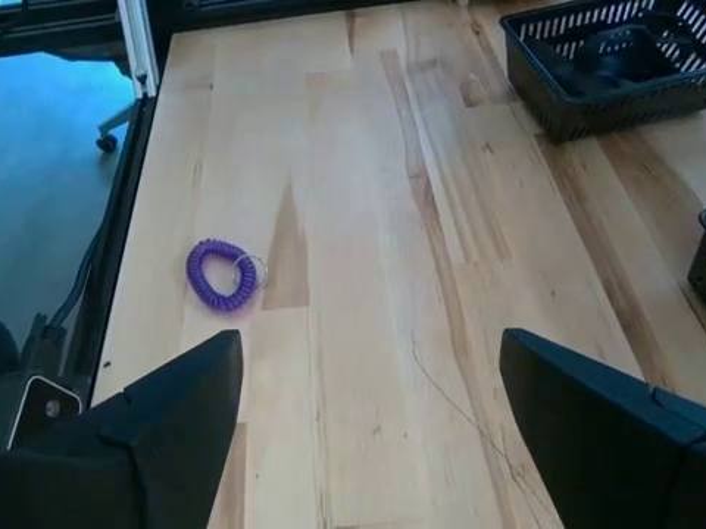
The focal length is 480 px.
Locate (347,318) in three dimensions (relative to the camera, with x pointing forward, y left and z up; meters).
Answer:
(0.298, 0.004, -0.033)

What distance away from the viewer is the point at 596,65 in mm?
385

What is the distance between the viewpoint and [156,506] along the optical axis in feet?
0.21

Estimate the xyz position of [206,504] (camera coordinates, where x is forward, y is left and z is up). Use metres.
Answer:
(0.083, 0.026, -0.043)

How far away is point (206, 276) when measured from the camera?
0.32 meters

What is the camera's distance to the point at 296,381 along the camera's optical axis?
27.7cm

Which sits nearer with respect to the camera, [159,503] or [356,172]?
[159,503]

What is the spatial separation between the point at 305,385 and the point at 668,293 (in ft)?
0.74

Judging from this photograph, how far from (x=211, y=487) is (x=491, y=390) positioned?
0.694ft

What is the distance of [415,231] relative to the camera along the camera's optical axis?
0.33m

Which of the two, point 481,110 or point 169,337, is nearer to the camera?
point 169,337

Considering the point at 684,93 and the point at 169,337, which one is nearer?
the point at 169,337

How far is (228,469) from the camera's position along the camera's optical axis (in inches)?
9.90

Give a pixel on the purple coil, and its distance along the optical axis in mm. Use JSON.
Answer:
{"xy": [221, 275], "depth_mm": 321}

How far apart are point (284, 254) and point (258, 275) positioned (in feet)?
0.08

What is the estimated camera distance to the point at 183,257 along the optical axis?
0.33m

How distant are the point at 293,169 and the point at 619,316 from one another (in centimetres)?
24.6

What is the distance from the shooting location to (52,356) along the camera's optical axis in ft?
0.85
